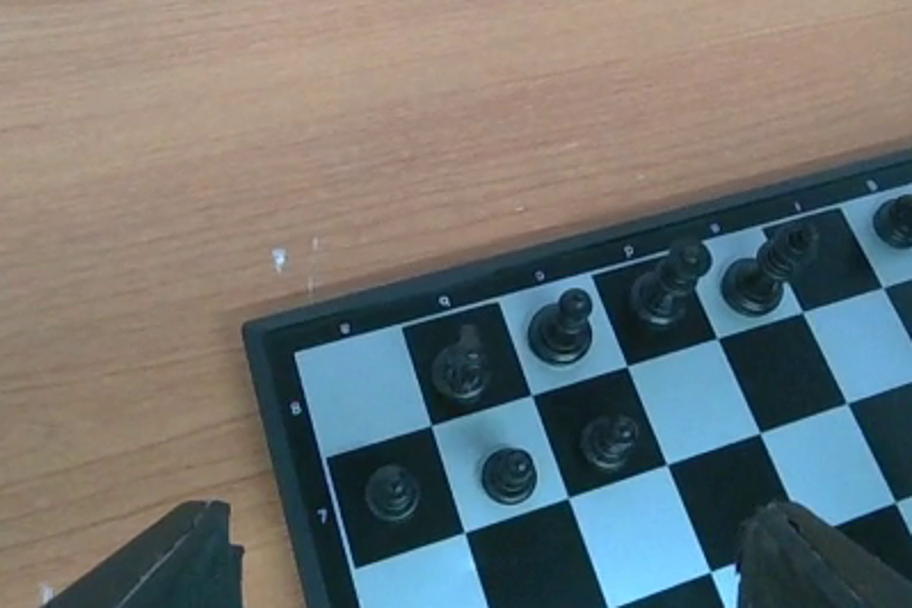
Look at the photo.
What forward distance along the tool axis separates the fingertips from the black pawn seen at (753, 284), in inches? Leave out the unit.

7.0

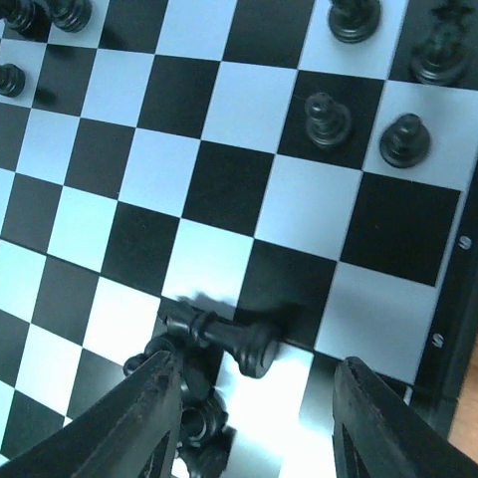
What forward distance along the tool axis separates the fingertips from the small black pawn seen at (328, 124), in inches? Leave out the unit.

2.3

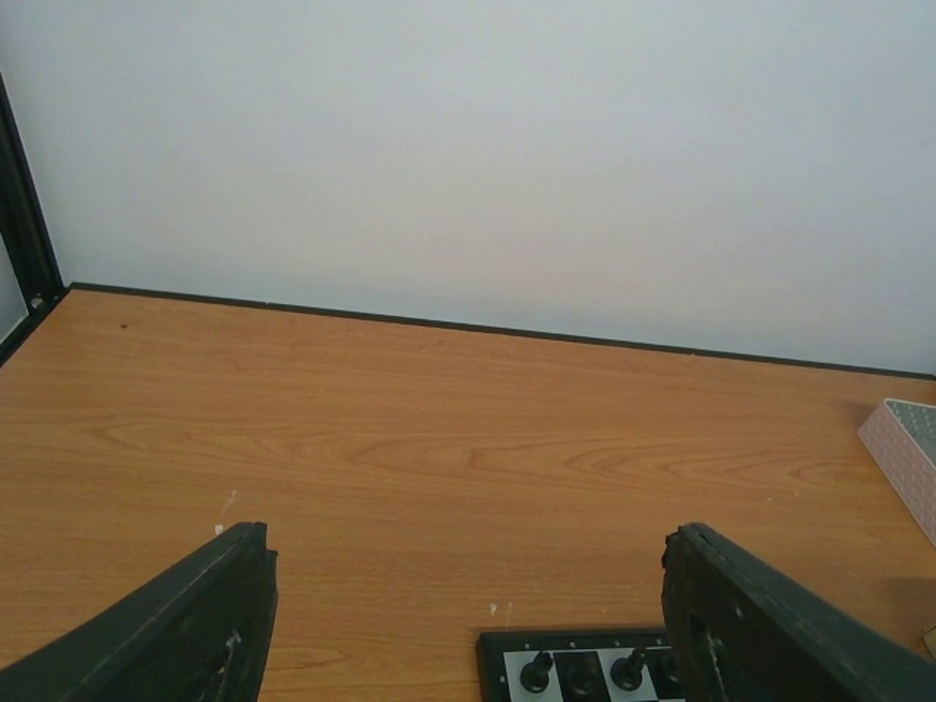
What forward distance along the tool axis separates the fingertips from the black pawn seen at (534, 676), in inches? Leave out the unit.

6.5

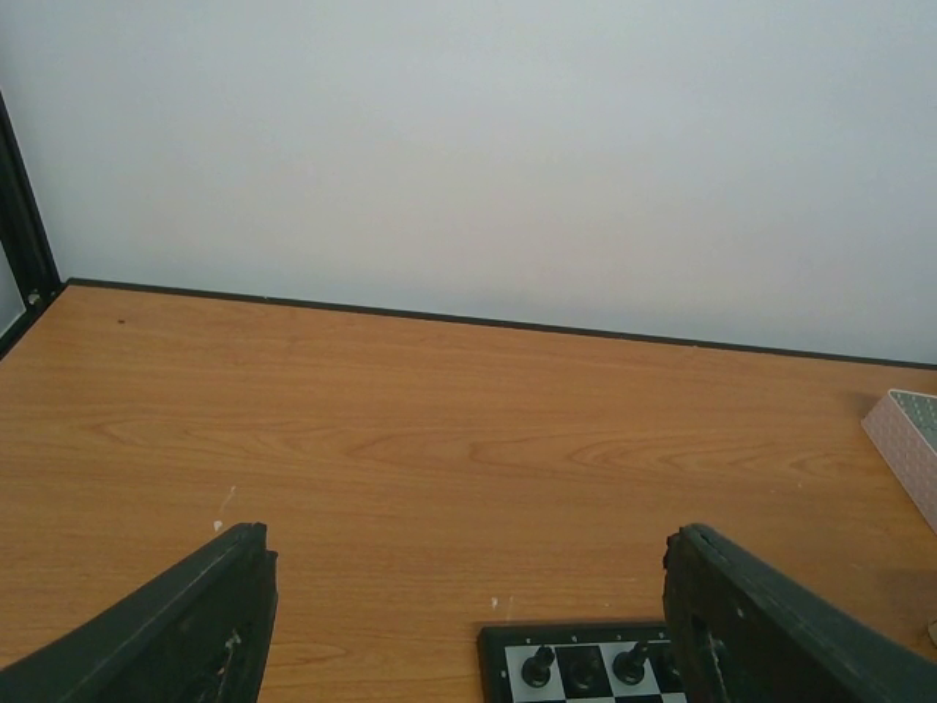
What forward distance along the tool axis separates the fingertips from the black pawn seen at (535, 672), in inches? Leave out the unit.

6.5

